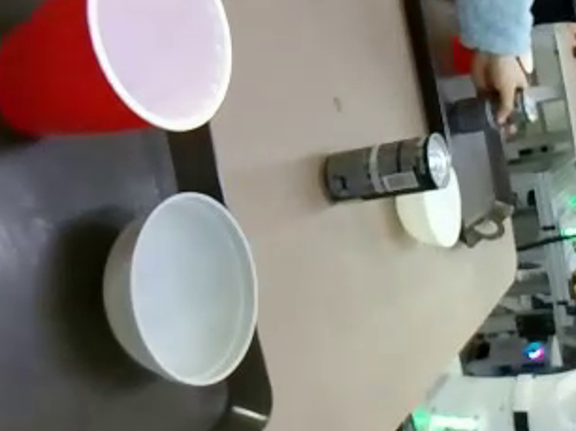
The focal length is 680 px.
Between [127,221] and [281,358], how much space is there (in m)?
0.19

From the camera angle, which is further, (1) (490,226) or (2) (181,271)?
(1) (490,226)

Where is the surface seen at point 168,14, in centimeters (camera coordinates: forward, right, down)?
(34.1, -6.4, -10.3)

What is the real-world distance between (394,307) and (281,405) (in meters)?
0.24

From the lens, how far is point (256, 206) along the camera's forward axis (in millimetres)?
562

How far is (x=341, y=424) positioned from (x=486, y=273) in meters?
0.51

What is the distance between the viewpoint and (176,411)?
0.45 m

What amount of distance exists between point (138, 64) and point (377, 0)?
0.56 meters

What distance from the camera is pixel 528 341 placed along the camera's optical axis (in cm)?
287.9

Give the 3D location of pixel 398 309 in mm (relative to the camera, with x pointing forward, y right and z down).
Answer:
(754, 122, 106)

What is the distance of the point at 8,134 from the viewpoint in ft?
1.20

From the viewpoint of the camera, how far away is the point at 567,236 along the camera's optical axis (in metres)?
2.60

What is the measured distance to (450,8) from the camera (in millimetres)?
1005

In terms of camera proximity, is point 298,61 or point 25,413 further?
point 298,61

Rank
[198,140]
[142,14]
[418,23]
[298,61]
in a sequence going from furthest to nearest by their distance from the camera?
[418,23] > [298,61] > [198,140] > [142,14]

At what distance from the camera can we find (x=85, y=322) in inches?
15.67

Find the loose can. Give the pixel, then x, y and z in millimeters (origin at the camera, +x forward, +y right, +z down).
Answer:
(384, 164), at (599, 85, -45)

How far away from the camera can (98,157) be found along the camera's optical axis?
1.384ft
